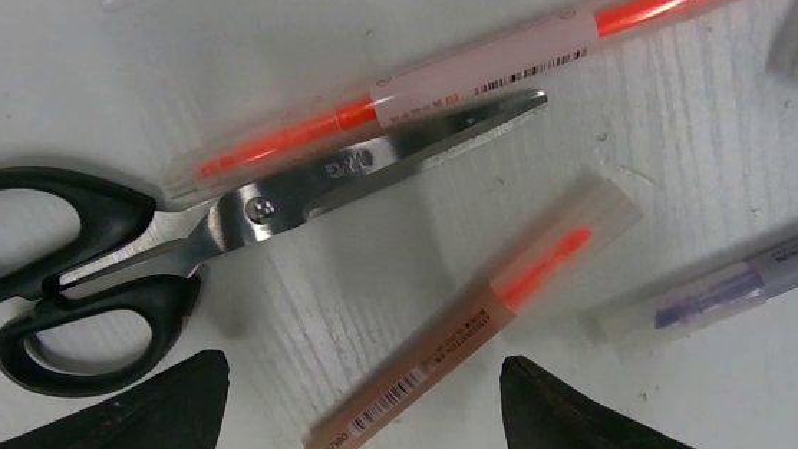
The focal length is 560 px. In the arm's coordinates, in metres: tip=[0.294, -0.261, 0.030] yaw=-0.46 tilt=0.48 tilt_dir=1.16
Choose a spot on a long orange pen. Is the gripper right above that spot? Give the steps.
Long orange pen: pixel (503, 63)
Going straight down, the gripper lands at: (362, 348)
Gap right in the picture ≈ 0.031 m
Gap up in the picture ≈ 0.075 m
Picture right, in the arm's axes = (cos(yaw), sin(yaw)) = (cos(-0.46), sin(-0.46)) = (0.896, -0.444)
Picture up, in the arm's axes = (-sin(yaw), cos(yaw)) = (0.444, 0.896)
Move = gap right × picture right + gap up × picture up = 0.031 × (0.896, -0.444) + 0.075 × (0.444, 0.896) = (0.061, 0.053) m
Goal = tip + move = (0.294, -0.261) + (0.061, 0.053) = (0.355, -0.208) m
Length of the move = √(0.061² + 0.053²) = 0.081 m
Lined up (within 0.02 m)? 0.081 ≥ 0.02, so no
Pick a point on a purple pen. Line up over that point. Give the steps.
Purple pen: pixel (747, 286)
Going straight down, the gripper lands at: (362, 348)
Gap right in the picture ≈ 0.097 m
Gap up in the picture ≈ 0.022 m
Picture right, in the arm's axes = (cos(yaw), sin(yaw)) = (cos(-0.46), sin(-0.46)) = (0.896, -0.444)
Picture up, in the arm's axes = (-sin(yaw), cos(yaw)) = (0.444, 0.896)
Move = gap right × picture right + gap up × picture up = 0.097 × (0.896, -0.444) + 0.022 × (0.444, 0.896) = (0.097, -0.023) m
Goal = tip + move = (0.294, -0.261) + (0.097, -0.023) = (0.391, -0.284) m
Length of the move = √(0.097² + (-0.023)²) = 0.100 m
Lined up before the move (within 0.02 m)? 0.100 ≥ 0.02, so no
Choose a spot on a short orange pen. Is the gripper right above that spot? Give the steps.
Short orange pen: pixel (474, 329)
Going straight down, the gripper lands at: (362, 348)
Gap right in the picture ≈ 0.029 m
Gap up in the picture ≈ 0.011 m
Picture right, in the arm's axes = (cos(yaw), sin(yaw)) = (cos(-0.46), sin(-0.46)) = (0.896, -0.444)
Picture up, in the arm's axes = (-sin(yaw), cos(yaw)) = (0.444, 0.896)
Move = gap right × picture right + gap up × picture up = 0.029 × (0.896, -0.444) + 0.011 × (0.444, 0.896) = (0.031, -0.003) m
Goal = tip + move = (0.294, -0.261) + (0.031, -0.003) = (0.325, -0.264) m
Length of the move = √(0.031² + (-0.003)²) = 0.031 m
Lined up (within 0.02 m)? 0.031 ≥ 0.02, so no
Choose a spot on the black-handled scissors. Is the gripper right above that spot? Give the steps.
Black-handled scissors: pixel (72, 271)
Going straight down, the gripper lands at: (362, 348)
Gap right in the picture ≈ -0.074 m
Gap up in the picture ≈ 0.025 m
Picture right, in the arm's axes = (cos(yaw), sin(yaw)) = (cos(-0.46), sin(-0.46)) = (0.896, -0.444)
Picture up, in the arm's axes = (-sin(yaw), cos(yaw)) = (0.444, 0.896)
Move = gap right × picture right + gap up × picture up = -0.074 × (0.896, -0.444) + 0.025 × (0.444, 0.896) = (-0.055, 0.055) m
Goal = tip + move = (0.294, -0.261) + (-0.055, 0.055) = (0.239, -0.206) m
Length of the move = √((-0.055)² + 0.055²) = 0.078 m
Lined up (within 0.02 m)? 0.078 ≥ 0.02, so no
